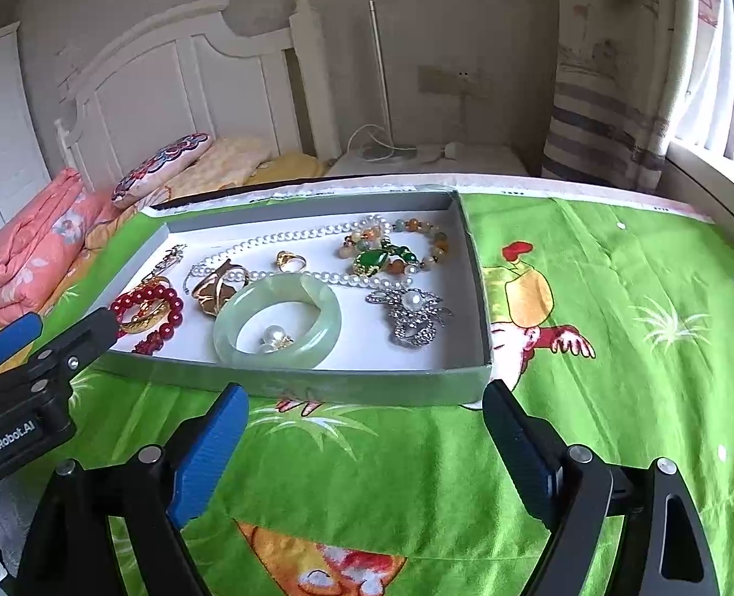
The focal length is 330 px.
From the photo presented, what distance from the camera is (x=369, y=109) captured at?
0.877m

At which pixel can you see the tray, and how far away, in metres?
(474, 279), 0.177 metres

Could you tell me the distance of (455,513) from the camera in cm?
11.0

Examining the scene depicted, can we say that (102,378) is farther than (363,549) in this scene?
Yes

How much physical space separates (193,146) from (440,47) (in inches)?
30.03

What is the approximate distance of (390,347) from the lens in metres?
0.181

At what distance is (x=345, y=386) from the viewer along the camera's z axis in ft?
0.474

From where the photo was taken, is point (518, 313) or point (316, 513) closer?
point (316, 513)

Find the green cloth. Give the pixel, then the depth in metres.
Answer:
[608,375], 0.142 metres

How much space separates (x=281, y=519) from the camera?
0.381 ft

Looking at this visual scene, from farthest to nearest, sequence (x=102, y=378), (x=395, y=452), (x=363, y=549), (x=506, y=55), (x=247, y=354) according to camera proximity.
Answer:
(x=506, y=55), (x=102, y=378), (x=247, y=354), (x=395, y=452), (x=363, y=549)

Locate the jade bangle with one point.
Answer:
(276, 322)

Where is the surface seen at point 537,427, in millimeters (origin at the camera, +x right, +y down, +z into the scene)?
(45, 34, 76)

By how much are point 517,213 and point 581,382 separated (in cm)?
18.0

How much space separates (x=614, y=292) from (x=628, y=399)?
0.292 ft

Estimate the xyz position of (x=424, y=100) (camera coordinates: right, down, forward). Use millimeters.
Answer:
(166, -571, 830)

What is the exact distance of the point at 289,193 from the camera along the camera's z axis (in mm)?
366

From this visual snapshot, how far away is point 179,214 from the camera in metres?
0.394

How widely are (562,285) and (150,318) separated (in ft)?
0.990

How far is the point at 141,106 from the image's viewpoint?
915 mm
